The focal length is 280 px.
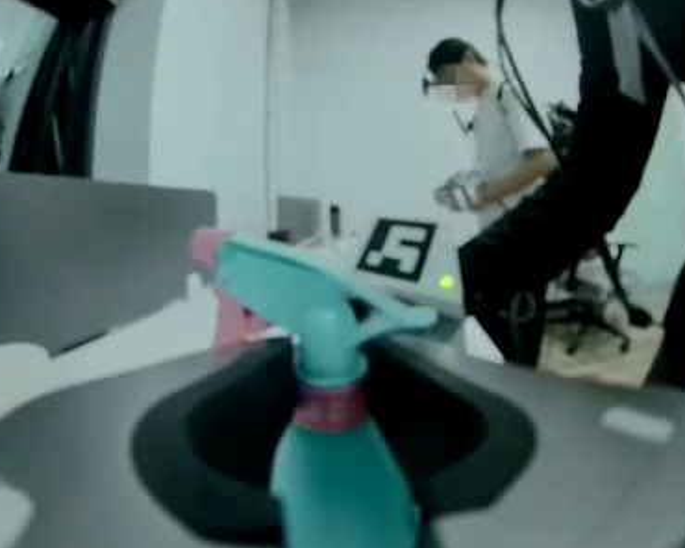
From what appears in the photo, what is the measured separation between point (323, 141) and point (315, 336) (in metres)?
2.009

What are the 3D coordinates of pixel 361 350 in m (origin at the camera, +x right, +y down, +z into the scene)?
(0.007, 0.029, 0.107)

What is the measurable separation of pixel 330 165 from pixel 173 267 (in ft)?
5.280

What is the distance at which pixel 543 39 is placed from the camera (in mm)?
1491

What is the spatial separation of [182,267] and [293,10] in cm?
232.3

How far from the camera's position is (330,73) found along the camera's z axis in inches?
67.19

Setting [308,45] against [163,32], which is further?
[308,45]

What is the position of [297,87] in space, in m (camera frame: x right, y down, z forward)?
(-0.339, -1.380, 1.750)

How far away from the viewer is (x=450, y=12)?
1501 millimetres

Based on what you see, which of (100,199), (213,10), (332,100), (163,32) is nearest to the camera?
(100,199)

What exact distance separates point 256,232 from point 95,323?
1.188 meters

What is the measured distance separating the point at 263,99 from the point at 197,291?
4.764 feet

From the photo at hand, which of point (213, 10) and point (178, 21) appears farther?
point (213, 10)

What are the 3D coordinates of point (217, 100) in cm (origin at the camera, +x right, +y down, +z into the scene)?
(-51.9, -68.8, 92.1)

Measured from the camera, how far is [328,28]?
5.258 ft

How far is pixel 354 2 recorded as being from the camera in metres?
1.526

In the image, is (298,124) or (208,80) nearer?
(208,80)

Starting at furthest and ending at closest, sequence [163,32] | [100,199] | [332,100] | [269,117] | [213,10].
[332,100] > [269,117] > [213,10] > [163,32] > [100,199]

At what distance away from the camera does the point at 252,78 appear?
1.259m

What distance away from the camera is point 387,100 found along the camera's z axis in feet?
5.720

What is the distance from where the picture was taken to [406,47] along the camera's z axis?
63.58 inches

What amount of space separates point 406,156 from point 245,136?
115.3cm

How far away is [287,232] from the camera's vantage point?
97.2cm
